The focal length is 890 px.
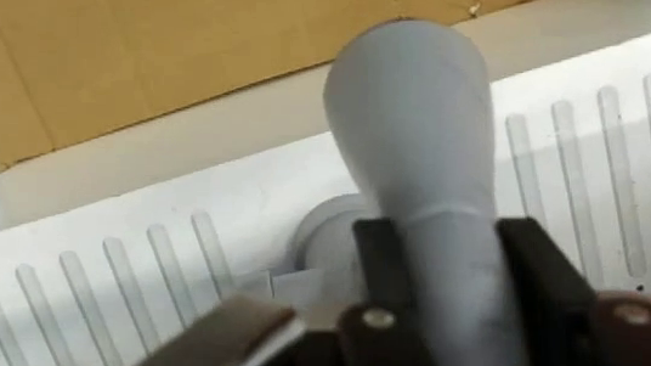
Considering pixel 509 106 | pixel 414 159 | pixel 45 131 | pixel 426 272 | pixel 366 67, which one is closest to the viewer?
pixel 426 272

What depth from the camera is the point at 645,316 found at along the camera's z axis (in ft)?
0.41

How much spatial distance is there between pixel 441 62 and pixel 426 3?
25.3 centimetres

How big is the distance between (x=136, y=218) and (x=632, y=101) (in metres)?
0.20

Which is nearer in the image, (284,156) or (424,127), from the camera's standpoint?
(424,127)

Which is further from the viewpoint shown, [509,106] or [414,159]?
[509,106]

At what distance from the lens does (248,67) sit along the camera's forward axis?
0.44 m

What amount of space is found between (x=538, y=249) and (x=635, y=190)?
23.8cm

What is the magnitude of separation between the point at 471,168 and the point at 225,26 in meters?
0.28

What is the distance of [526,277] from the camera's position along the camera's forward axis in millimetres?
141

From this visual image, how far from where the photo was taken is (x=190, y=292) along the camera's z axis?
0.37m

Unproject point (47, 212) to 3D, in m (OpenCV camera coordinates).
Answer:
(-0.114, 0.012, 0.364)

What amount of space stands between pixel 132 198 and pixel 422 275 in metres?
0.23

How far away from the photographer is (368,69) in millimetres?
198

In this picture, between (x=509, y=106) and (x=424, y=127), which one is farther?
(x=509, y=106)

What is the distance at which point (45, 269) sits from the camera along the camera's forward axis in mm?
362

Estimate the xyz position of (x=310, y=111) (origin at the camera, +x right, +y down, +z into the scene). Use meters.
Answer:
(-0.007, -0.031, 0.385)

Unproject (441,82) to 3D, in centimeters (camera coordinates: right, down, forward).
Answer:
(2.5, -2.2, 19.1)

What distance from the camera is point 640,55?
13.76 inches

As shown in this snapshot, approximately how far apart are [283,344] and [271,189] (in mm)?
244

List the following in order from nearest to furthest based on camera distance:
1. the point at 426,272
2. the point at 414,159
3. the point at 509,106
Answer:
1. the point at 426,272
2. the point at 414,159
3. the point at 509,106

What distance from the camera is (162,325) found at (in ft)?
1.23

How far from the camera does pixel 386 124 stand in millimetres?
185
